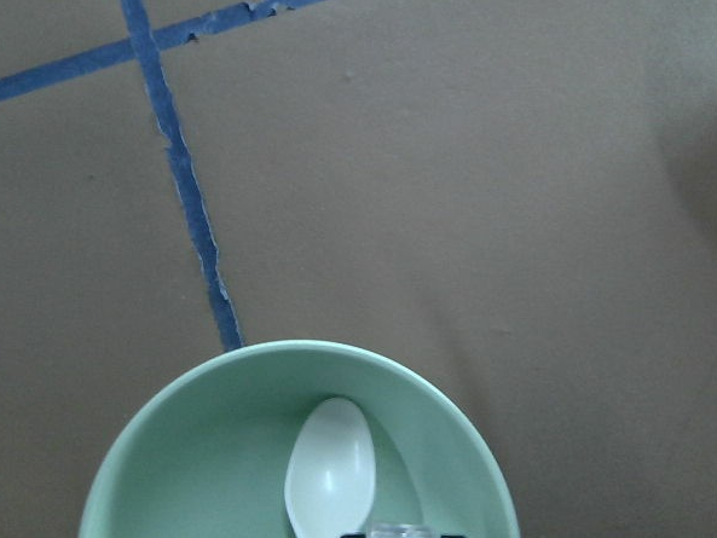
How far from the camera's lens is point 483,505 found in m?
0.181

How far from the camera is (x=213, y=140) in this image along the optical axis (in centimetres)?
23.7

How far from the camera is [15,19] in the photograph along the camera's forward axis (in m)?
0.242

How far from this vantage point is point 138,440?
17.4cm

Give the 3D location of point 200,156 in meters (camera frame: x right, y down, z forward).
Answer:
(-0.067, -0.048, 0.237)

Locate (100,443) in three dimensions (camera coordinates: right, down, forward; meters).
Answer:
(-0.105, 0.071, 0.227)

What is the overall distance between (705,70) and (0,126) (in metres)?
0.304

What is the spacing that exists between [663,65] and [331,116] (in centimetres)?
14.5

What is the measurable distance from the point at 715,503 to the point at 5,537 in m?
0.287

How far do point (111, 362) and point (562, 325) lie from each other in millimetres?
187

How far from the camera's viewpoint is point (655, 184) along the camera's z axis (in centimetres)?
23.7

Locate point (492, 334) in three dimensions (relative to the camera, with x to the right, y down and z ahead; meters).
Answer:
(0.055, 0.027, 0.231)

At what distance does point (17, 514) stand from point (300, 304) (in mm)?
142

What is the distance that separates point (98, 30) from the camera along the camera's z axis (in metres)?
0.241

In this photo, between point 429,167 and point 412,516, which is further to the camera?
point 429,167

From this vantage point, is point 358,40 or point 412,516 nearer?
point 412,516

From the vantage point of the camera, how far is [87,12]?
242 millimetres

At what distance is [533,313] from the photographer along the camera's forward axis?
232 millimetres

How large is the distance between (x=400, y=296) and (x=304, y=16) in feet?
0.421

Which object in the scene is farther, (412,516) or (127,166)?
(127,166)

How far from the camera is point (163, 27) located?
0.791 feet
